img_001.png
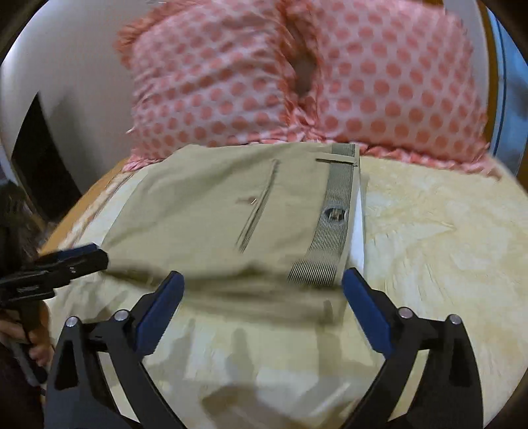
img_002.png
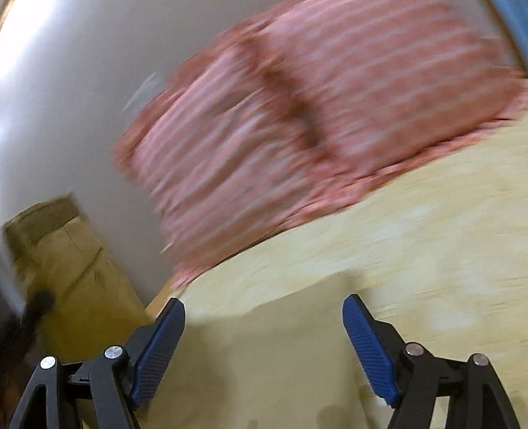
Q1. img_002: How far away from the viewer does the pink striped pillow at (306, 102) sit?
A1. approximately 18.9 inches

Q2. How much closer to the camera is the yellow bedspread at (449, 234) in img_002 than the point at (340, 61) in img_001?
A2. 3.3 inches

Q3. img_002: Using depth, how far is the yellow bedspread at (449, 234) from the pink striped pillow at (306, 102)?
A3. approximately 15.5 inches

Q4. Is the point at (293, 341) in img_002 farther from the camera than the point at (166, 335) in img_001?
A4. yes

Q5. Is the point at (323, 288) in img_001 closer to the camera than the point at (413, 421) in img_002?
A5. no

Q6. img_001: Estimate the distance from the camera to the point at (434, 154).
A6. approximately 10.4 inches

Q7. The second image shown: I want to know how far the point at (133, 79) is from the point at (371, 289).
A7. approximately 30.2 inches

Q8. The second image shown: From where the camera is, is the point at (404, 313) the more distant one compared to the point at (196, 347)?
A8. no

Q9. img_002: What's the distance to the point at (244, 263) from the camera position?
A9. approximately 17.6 inches

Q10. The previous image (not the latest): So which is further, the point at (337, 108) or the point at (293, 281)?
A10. the point at (337, 108)

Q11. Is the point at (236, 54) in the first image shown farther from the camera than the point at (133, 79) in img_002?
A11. no

